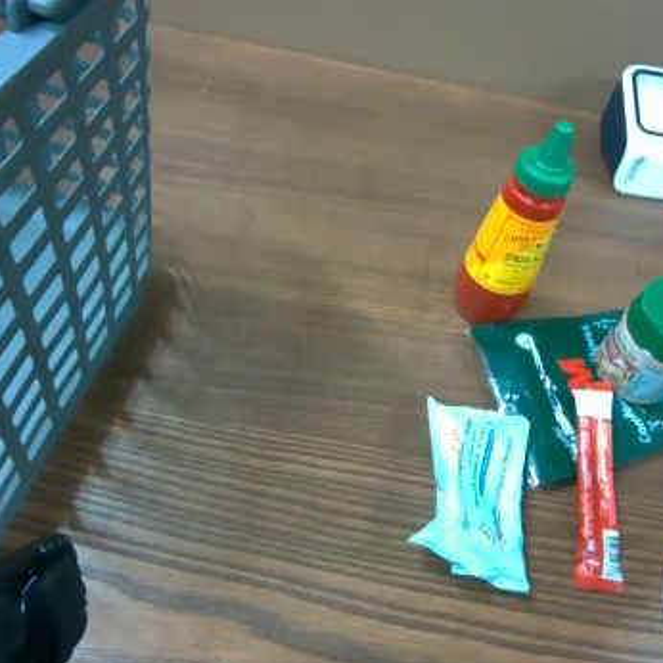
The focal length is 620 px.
Does the yellow label at [504, 257] measure wider than 4 centimeters across?
(A) No
(B) Yes
(B) Yes
How far away does the small red-silver packet at [598, 556] sit from the point where this was shot?
(A) 70.0 centimeters
(B) 41.7 centimeters
(B) 41.7 centimeters
Camera distance of the yellow label at [504, 257]?
(A) 46.8 centimeters
(B) 75.6 centimeters
(C) 18.0 centimeters
(D) 29.0 centimeters
(A) 46.8 centimeters
